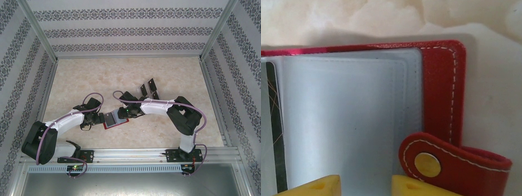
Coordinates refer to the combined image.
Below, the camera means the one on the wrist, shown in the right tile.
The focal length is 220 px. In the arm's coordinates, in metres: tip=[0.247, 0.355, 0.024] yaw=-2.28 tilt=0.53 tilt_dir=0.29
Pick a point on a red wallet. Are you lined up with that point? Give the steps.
Red wallet: pixel (440, 78)
Where the gripper would land: (375, 176)
Error right in the picture ≈ 0.027 m
Error up in the picture ≈ 0.045 m
Picture right, in the arm's axes = (cos(yaw), sin(yaw)) = (cos(-2.28), sin(-2.28)) = (-0.651, -0.759)
Picture up, in the arm's axes = (-sin(yaw), cos(yaw)) = (0.759, -0.651)
Move = error right × picture right + error up × picture up = 0.027 × (-0.651, -0.759) + 0.045 × (0.759, -0.651) = (0.017, -0.050) m
Target = tip + move = (0.247, 0.355) + (0.017, -0.050) = (0.264, 0.305) m
Distance to move = √(0.017² + (-0.050)²) = 0.053 m
Lined up (within 0.02 m)? 0.053 ≥ 0.02, so no
